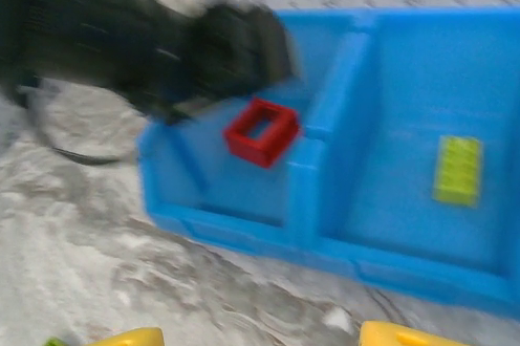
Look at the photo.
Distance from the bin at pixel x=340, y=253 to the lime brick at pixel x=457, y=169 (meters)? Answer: 0.145
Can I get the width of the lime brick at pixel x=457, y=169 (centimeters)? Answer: 3.5
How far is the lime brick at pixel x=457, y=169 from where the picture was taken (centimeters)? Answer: 35.9
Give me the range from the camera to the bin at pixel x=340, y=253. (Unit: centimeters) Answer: 30.1
